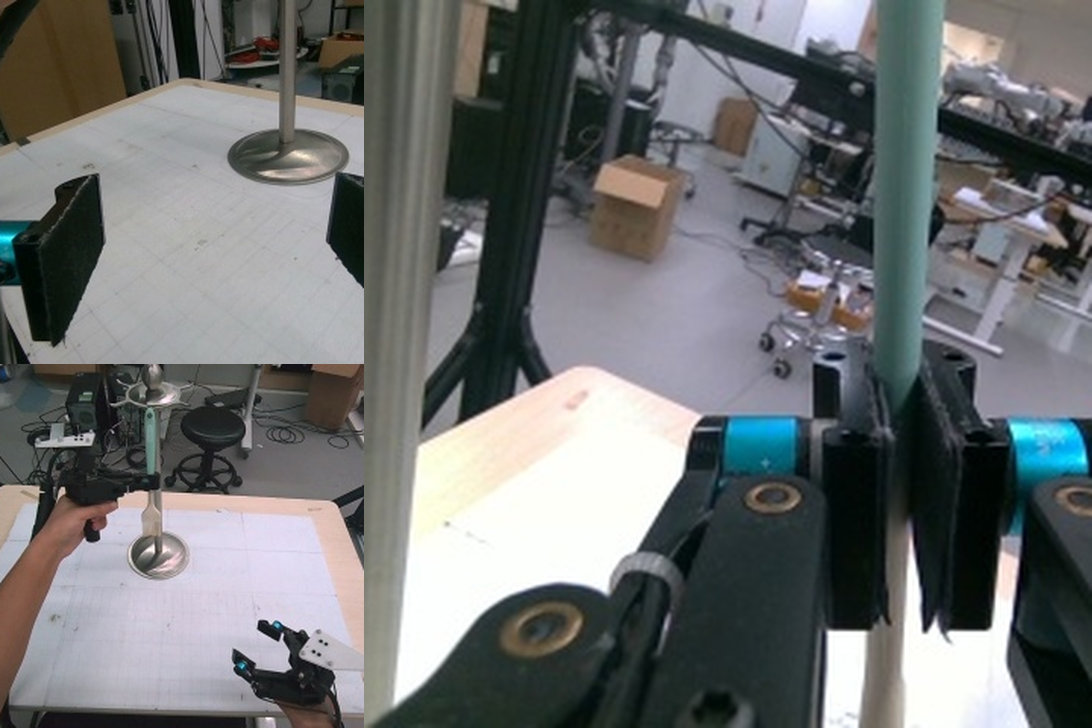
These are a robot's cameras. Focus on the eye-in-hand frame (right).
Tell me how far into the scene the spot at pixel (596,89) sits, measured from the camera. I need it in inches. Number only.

136.4

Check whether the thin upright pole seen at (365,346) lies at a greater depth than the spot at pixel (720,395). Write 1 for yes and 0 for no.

0

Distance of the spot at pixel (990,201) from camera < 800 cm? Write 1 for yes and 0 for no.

1

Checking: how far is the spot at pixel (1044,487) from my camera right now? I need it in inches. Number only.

2.7

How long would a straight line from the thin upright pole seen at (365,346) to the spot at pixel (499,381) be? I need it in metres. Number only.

1.377

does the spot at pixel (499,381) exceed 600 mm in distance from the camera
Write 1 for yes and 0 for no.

1

